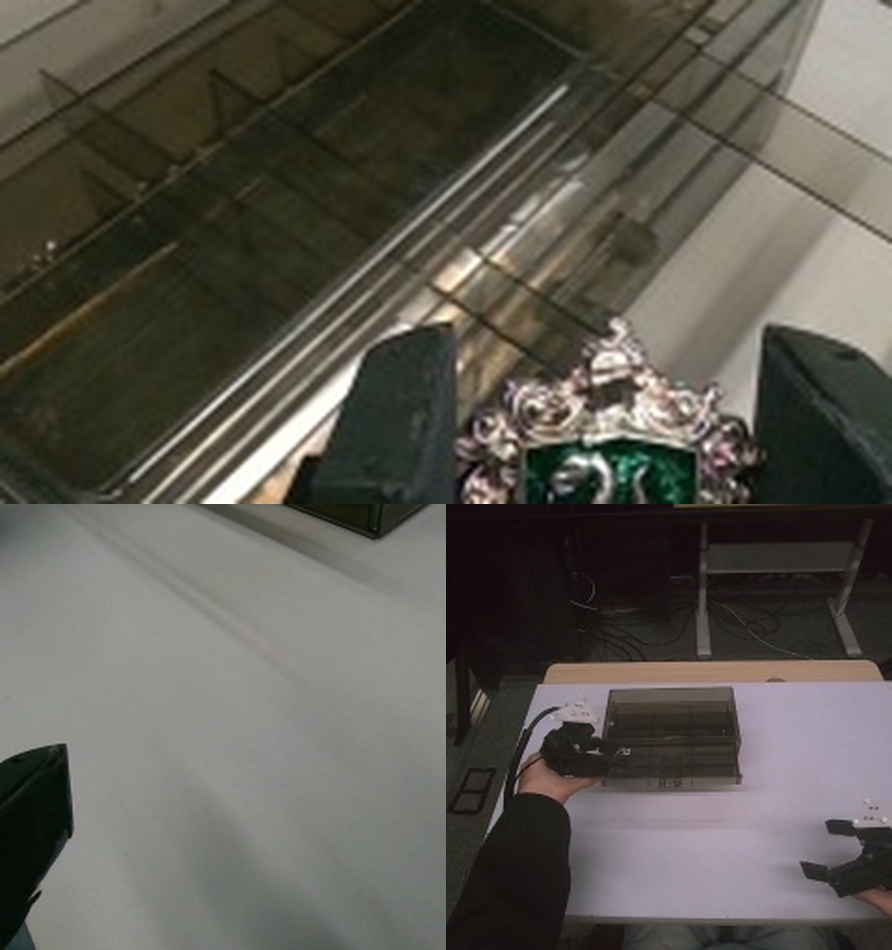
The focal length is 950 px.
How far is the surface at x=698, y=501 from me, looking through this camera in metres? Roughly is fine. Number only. 0.08
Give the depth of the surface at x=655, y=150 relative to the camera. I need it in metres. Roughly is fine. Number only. 0.21
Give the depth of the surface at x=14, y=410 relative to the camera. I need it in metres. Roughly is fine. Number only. 0.24
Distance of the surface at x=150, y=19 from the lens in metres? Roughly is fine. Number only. 0.25
